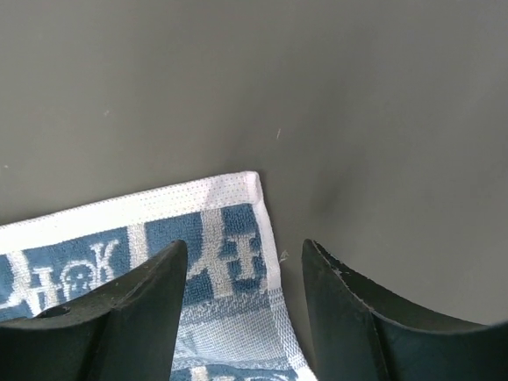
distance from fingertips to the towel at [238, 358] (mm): 70
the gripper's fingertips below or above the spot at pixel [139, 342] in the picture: above
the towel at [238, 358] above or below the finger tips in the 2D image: below
